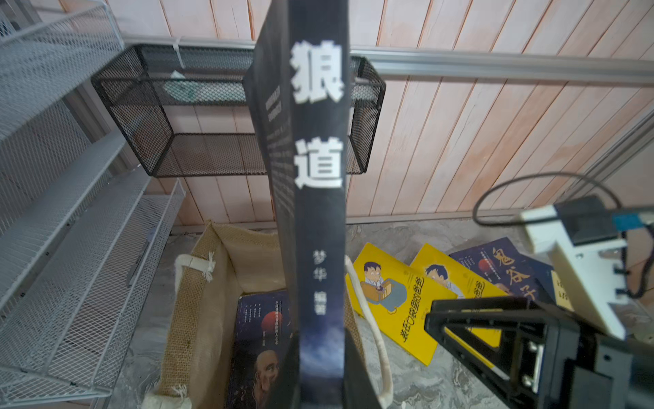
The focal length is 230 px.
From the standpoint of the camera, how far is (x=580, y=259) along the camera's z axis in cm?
14.5

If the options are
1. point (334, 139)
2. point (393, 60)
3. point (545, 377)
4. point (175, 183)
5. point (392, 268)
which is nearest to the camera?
point (334, 139)

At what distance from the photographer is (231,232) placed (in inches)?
12.87

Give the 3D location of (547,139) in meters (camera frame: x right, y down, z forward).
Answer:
(0.547, -0.157, 0.553)

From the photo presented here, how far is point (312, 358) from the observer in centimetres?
6.3

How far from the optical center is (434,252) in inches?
21.21

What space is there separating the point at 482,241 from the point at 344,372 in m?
0.690

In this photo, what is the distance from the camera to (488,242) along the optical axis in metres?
0.559

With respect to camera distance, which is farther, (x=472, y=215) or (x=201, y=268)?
(x=472, y=215)

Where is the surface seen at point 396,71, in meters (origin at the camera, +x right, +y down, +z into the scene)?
(0.128, -0.219, 0.388)

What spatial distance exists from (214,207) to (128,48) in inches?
12.74

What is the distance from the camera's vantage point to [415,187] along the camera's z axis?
61.0cm

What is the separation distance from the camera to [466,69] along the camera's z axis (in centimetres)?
39.9

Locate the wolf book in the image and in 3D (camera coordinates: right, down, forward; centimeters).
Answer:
(318, 159), at (0.0, -1.0, 5.0)

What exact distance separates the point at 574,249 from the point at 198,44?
1.499ft

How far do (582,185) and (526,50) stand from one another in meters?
0.454

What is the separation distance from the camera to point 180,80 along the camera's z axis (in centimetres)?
25.8

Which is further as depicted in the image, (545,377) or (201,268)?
(201,268)
